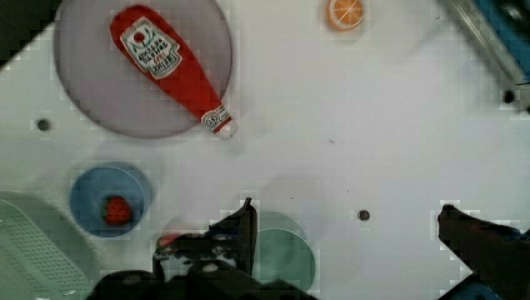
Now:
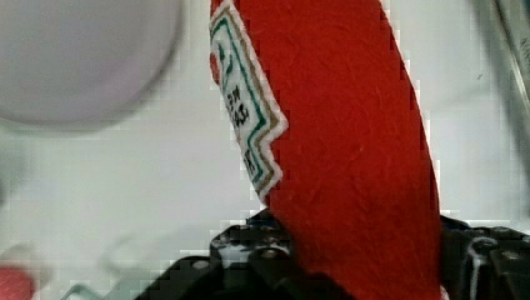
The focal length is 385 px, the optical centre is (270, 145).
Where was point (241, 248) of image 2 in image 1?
moved
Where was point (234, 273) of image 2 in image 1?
on the gripper
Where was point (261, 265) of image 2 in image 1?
on the gripper
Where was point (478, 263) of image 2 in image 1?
on the gripper
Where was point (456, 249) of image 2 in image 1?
on the gripper
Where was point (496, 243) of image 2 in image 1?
on the gripper
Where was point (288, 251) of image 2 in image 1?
on the gripper
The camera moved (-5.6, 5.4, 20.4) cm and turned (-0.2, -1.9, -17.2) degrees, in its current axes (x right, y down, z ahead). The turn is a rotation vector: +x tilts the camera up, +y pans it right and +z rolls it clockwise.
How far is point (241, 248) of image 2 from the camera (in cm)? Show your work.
Same point in image 1: it moved, so can't triangulate
Depth by eye ≈ 11.0 cm
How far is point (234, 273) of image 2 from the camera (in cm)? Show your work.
Same point in image 1: it moves with the camera, so can't triangulate
Depth by eye ≈ 10.8 cm
